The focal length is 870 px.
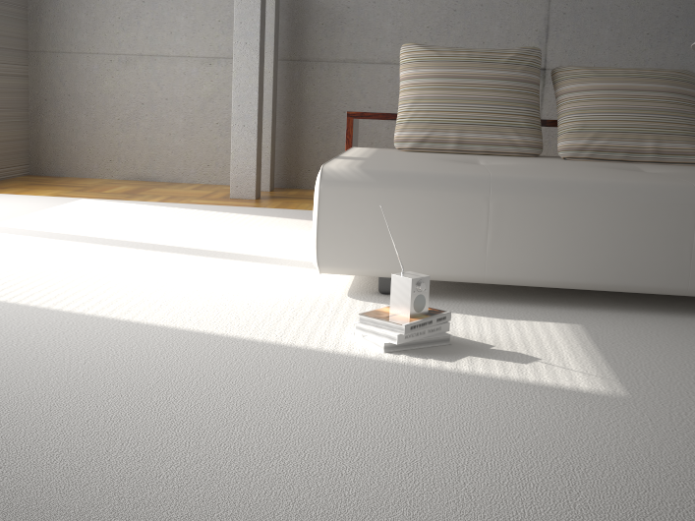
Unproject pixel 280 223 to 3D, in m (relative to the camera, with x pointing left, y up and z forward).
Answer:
(0.42, 0.23, 5.41)

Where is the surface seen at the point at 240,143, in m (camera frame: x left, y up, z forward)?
(0.81, 0.89, 6.50)

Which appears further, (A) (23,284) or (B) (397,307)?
(A) (23,284)

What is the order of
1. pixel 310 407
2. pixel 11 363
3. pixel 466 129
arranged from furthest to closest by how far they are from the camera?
1. pixel 466 129
2. pixel 11 363
3. pixel 310 407

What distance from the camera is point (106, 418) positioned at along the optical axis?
212 cm

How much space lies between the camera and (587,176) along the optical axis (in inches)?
137

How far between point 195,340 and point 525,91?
2636mm

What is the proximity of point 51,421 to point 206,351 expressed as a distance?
26.6 inches

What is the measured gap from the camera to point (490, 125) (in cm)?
458

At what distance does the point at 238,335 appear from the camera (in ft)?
9.45

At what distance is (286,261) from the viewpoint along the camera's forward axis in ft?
13.7

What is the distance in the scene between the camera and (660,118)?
4.45 meters

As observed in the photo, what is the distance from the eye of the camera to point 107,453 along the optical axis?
6.29 ft

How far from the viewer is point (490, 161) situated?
13.9ft

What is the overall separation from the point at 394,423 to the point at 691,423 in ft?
2.54

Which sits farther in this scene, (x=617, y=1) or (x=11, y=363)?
(x=617, y=1)

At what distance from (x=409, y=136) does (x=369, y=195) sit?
1.29 metres

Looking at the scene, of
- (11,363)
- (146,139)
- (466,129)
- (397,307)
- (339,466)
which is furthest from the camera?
(146,139)

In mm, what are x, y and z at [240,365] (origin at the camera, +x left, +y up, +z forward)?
(316, -307, 2571)

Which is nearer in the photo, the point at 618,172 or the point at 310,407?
the point at 310,407

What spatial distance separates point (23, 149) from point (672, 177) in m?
5.77

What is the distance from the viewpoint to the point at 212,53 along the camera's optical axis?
734 centimetres

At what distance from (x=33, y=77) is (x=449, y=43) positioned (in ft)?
11.9
